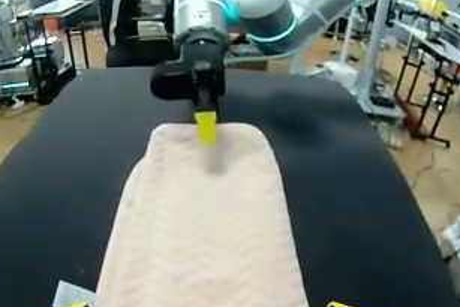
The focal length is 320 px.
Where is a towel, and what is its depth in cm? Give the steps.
Pixel: (201, 253)
Edges: (103, 267), (295, 249)
Apparent span = √((295 − 103)² + (267 − 249)²) = 193 px
Physical span ≈ 19.9 cm
Depth = focal length × physical span ÷ apparent span = 320 × 19.9 ÷ 193 = 33.0 cm
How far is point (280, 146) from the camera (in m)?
0.50
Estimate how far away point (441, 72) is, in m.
1.54
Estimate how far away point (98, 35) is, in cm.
324.6
